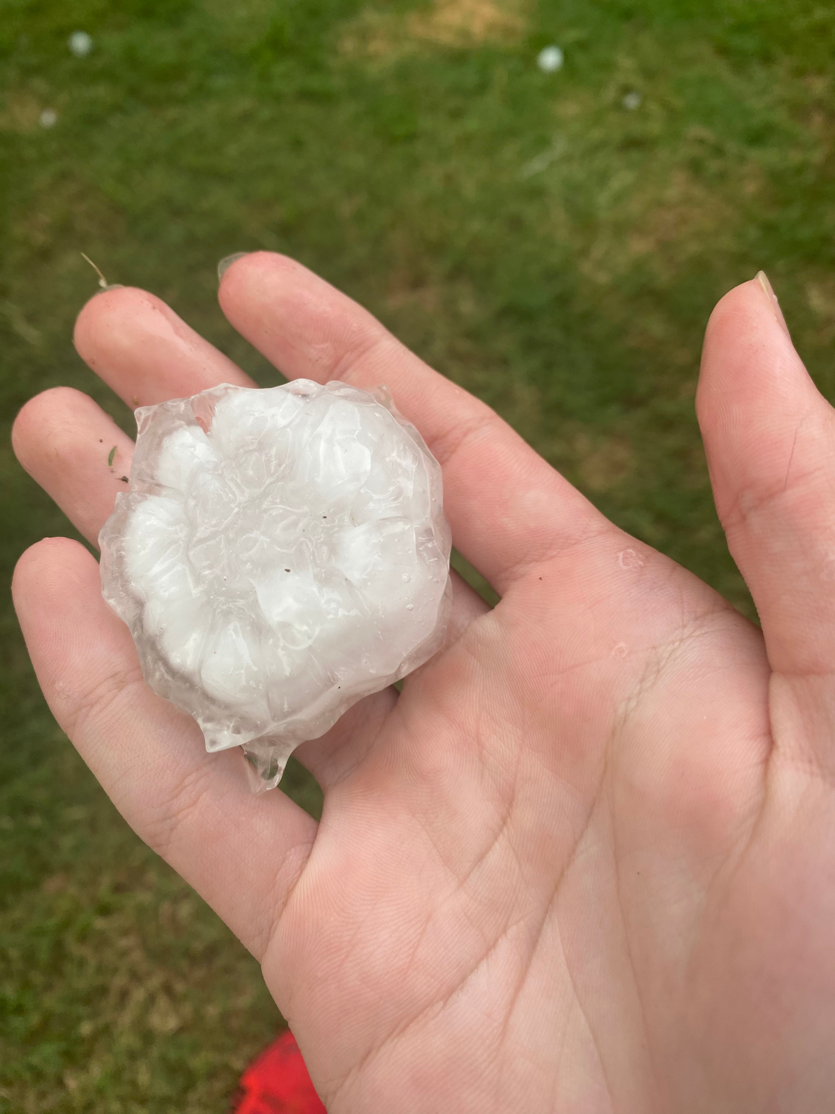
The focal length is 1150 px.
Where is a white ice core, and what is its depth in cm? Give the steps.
Pixel: (276, 561)
Edges: (253, 781), (306, 380)
Span in pixels = √((306 - 253)² + (781 - 380)²) = 404 px
Physical span ≈ 6.2 cm
Depth = focal length × physical span / span in pixels = 1150 × 6.2 / 404 = 17.6 cm
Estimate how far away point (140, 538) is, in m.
0.179
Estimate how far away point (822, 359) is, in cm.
24.4
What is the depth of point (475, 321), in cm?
25.1
